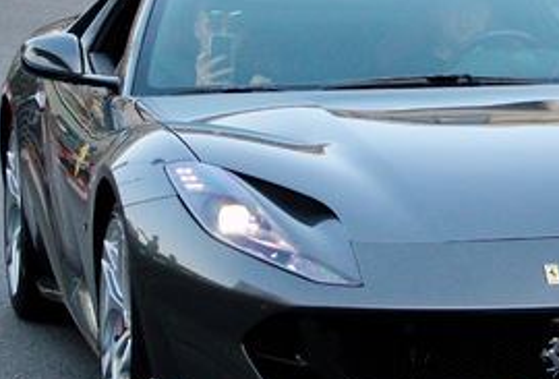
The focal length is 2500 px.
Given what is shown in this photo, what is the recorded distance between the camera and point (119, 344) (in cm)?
616

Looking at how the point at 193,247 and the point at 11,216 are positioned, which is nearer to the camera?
the point at 193,247

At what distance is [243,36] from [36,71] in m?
0.59

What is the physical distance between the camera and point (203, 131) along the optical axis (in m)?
6.24

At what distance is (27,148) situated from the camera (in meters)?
8.00

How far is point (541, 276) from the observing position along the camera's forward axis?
558 centimetres

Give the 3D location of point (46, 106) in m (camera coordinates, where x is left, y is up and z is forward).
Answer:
(0.71, 0.25, 7.69)

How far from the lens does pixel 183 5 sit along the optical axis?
23.7 feet

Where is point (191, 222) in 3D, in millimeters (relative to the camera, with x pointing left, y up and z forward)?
(203, -76, 5803)

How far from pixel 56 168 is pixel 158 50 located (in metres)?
0.49

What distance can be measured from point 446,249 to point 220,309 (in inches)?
20.7

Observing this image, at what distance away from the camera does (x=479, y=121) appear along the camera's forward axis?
6388mm

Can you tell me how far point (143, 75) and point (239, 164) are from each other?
1.10 metres

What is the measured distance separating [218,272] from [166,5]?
1.75m

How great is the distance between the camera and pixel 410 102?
6632mm

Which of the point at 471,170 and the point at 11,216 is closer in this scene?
the point at 471,170

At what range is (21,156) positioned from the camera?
8162mm

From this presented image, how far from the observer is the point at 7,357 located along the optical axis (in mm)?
7479

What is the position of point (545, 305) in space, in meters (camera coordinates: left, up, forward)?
(-0.59, -0.26, 5.51)

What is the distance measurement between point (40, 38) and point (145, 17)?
14.0 inches
